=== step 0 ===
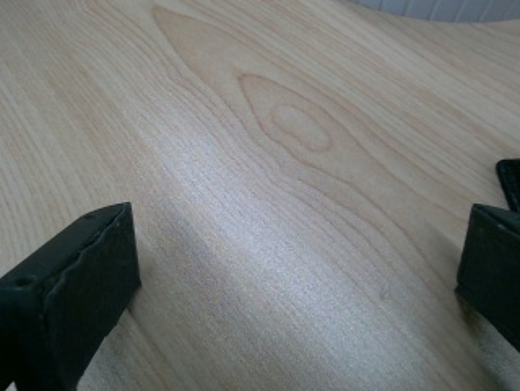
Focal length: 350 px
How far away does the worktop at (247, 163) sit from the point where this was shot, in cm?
11.5 cm

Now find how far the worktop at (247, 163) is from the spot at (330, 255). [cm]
3.9 cm

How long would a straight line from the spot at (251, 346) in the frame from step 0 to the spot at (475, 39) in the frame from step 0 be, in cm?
14.3 cm

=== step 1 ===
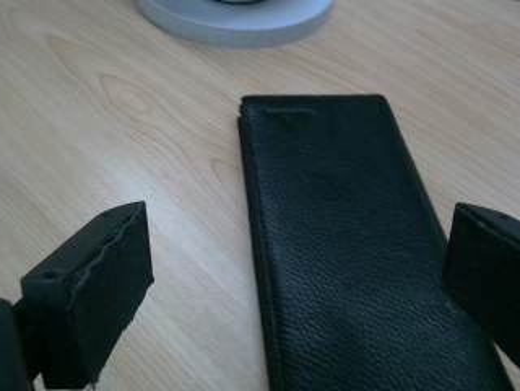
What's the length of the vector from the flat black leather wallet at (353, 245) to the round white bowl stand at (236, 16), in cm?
18.6 cm

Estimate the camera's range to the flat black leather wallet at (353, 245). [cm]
16.2 cm

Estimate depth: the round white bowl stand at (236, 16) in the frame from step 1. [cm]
25.4 cm

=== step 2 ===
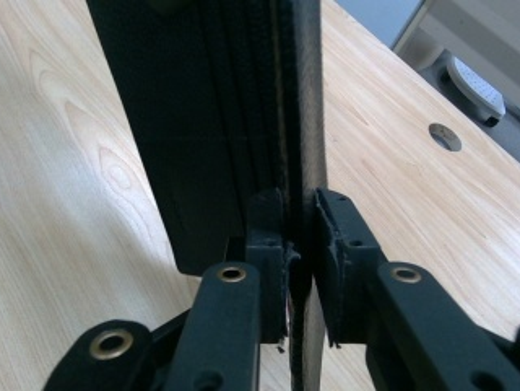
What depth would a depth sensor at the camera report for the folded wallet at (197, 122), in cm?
15.7 cm

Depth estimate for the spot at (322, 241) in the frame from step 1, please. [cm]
16.2 cm

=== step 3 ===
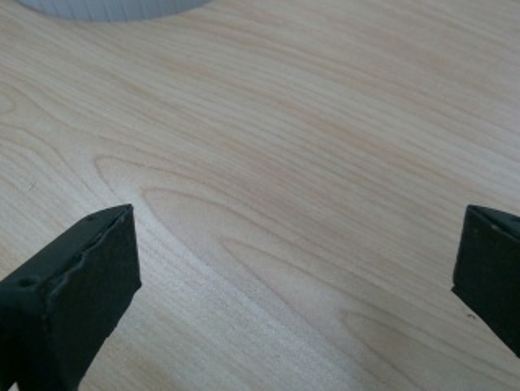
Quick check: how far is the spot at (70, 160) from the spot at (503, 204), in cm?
18.4 cm

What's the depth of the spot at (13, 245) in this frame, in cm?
12.8 cm

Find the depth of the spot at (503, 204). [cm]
14.6 cm

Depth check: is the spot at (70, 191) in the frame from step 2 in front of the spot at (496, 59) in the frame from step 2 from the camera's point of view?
yes

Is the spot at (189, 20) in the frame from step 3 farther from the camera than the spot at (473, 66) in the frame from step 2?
no

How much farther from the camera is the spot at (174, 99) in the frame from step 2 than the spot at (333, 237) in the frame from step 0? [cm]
5.2 cm

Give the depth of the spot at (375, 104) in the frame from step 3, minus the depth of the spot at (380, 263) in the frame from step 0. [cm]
7.8 cm

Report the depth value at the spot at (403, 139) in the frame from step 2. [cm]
41.9 cm

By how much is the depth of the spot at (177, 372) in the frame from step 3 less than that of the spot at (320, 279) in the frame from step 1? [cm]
4.5 cm

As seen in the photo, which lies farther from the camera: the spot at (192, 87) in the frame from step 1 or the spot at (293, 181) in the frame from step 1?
the spot at (192, 87) in the frame from step 1

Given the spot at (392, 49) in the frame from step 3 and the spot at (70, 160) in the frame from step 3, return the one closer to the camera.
the spot at (70, 160) in the frame from step 3

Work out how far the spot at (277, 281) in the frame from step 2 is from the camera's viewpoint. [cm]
7.8 cm

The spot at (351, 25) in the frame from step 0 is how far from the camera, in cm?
14.5 cm

